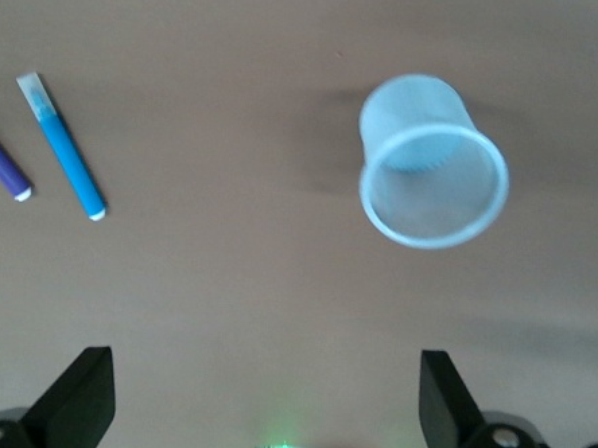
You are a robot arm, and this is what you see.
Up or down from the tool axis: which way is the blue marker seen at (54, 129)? Up
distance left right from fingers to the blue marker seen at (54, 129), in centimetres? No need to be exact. Left 19 cm
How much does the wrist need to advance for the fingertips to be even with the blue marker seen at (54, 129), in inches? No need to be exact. Around 10 in
